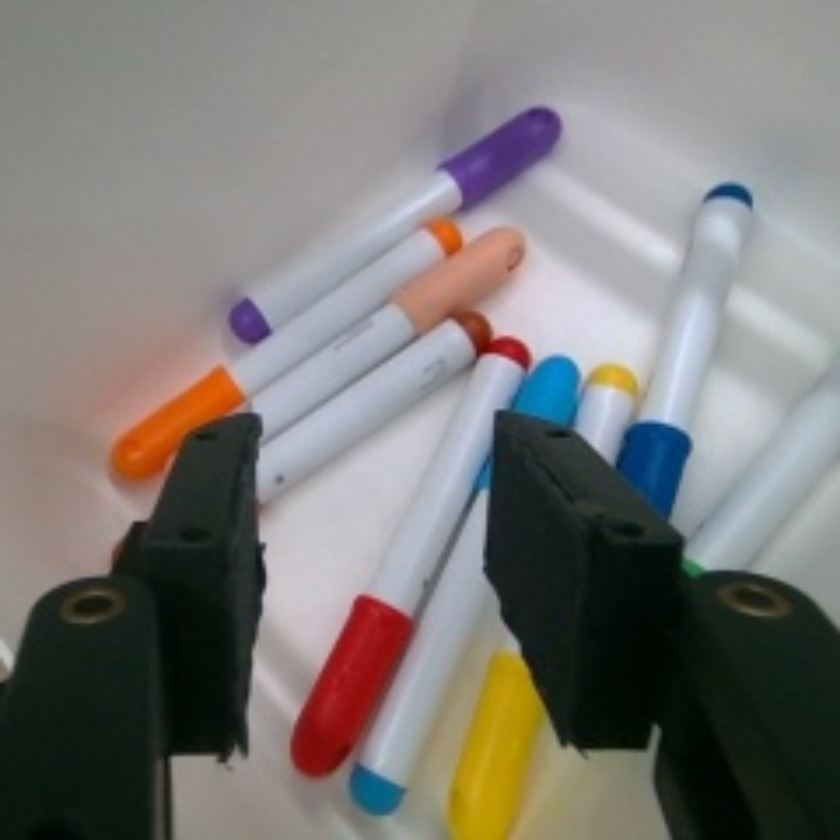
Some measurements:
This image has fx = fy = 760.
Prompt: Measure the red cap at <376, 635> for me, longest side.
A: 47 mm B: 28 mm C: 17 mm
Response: A: 47 mm

